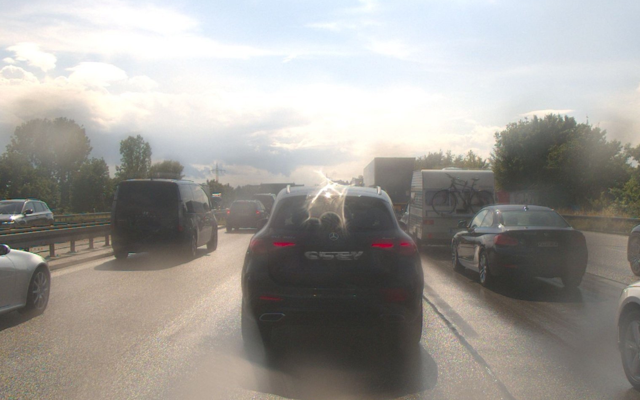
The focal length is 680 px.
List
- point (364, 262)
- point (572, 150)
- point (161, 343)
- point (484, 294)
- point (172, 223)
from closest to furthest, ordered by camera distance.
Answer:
point (364, 262), point (161, 343), point (484, 294), point (172, 223), point (572, 150)

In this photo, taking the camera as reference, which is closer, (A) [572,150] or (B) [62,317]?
(B) [62,317]

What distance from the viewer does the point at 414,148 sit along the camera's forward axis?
137ft

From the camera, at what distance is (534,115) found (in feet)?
193

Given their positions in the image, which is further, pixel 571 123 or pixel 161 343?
pixel 571 123

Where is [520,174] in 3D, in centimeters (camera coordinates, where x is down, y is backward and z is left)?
(-214, -5871, -1751)

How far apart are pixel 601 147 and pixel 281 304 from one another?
4909cm

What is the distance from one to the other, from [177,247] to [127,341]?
9130mm

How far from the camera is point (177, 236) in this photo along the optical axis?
648 inches

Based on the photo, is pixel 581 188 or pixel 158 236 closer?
pixel 158 236

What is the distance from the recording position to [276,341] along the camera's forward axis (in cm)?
712

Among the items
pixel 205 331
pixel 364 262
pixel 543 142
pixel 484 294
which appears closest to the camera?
pixel 364 262

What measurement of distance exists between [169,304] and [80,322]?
1.61 m

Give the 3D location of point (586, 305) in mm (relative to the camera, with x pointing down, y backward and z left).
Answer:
(1689, -11299, -4502)

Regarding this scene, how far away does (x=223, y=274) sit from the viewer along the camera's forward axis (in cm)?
1380

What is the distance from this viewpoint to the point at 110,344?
23.9 ft

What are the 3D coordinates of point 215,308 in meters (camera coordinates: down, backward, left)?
(1.45, -9.64, 1.46)

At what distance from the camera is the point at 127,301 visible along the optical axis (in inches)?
407

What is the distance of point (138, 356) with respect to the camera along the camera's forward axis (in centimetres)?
670

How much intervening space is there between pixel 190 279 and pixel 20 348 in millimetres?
5943

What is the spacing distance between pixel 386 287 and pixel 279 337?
3.61 ft

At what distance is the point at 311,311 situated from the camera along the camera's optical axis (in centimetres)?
628

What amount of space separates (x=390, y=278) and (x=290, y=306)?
3.18 feet
